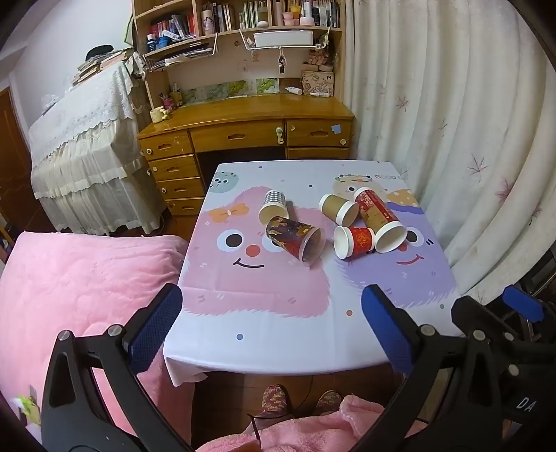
Operator: By how much does the camera's distance to the spot at [165, 102] exceed its distance to the spot at [387, 248]? I need it in cm.
Robot: 98.0
Operator: distance from camera to the spot at [431, 300]? I need it in cm.
Robot: 48.3
Operator: Which of the two, the spot at [154, 141] or the spot at [361, 386], is further from the camera?
Robot: spot at [154, 141]
Operator: Tell me which of the spot at [107, 163] and the spot at [254, 309] is more distant from the lens.
Robot: spot at [107, 163]
Operator: Measure how far the spot at [107, 163] and the spot at [154, 141] are from each other. I need it in cm.
Robot: 48.4
